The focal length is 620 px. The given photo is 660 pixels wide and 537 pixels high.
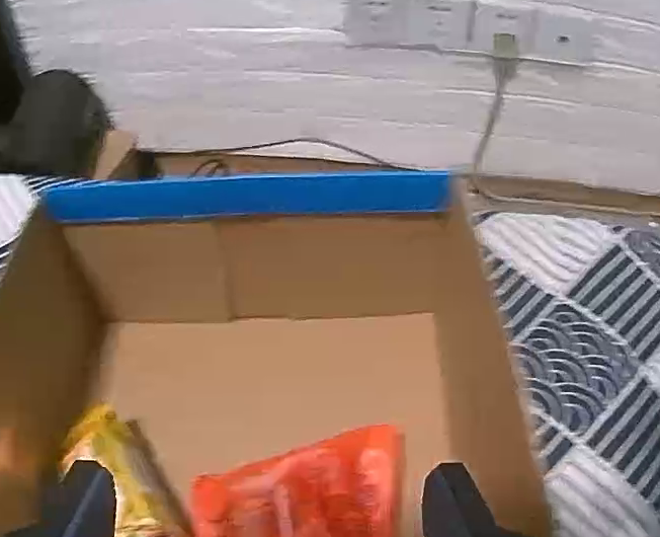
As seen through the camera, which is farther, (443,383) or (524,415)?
(443,383)

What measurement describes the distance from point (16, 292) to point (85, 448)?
3.45 inches

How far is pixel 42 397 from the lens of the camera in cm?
29.9

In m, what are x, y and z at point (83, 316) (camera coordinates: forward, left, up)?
(0.359, 0.150, -0.028)

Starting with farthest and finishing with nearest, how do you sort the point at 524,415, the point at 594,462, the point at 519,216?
the point at 519,216, the point at 594,462, the point at 524,415

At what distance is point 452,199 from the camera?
31.5cm

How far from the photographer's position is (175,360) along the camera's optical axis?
37.1cm

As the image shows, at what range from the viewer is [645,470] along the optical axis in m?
0.31

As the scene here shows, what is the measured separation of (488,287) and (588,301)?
0.501 feet

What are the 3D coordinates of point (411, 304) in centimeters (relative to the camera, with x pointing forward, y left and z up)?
(38.2, -5.0, -2.2)

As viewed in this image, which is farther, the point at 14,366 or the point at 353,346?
the point at 353,346

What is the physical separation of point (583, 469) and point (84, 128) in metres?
0.82

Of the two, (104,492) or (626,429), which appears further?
(626,429)

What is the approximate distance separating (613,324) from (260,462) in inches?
9.21

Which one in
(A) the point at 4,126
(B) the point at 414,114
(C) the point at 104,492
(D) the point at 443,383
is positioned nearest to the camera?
(C) the point at 104,492

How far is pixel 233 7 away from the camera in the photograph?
31.90 inches

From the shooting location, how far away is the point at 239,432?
34.0 cm

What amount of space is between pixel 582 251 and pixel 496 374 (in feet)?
0.63

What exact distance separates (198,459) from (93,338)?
108mm

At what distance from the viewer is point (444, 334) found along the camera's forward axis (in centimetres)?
35.0

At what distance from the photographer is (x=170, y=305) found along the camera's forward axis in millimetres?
381

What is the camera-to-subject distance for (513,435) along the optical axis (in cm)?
22.7

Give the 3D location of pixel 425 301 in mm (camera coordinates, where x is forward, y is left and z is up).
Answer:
(380, -59, -20)
